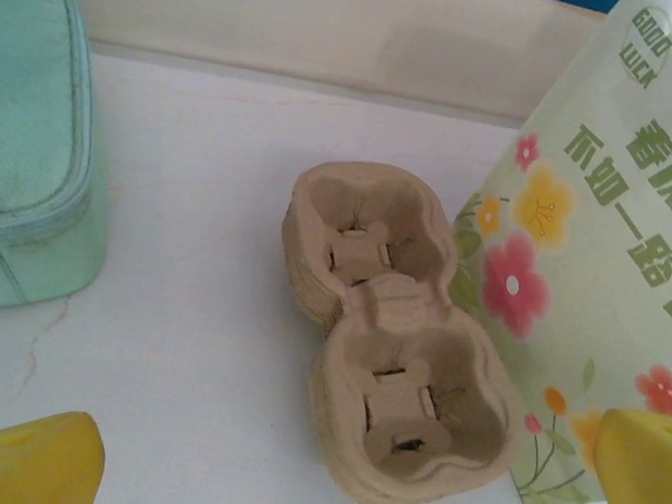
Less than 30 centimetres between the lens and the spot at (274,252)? No
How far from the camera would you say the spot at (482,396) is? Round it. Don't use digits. Twenty-eight centimetres
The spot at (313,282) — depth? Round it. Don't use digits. Thirty centimetres
